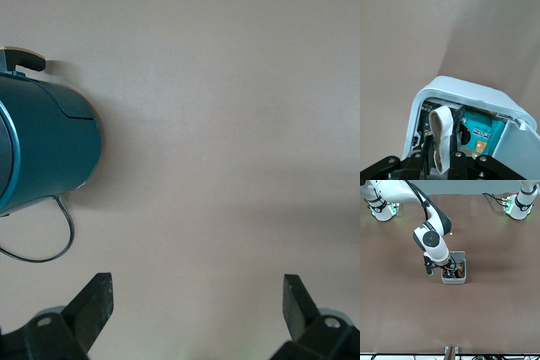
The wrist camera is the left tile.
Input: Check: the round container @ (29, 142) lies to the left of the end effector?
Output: Yes.
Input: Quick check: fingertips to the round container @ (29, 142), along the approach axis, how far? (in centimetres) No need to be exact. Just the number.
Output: 24
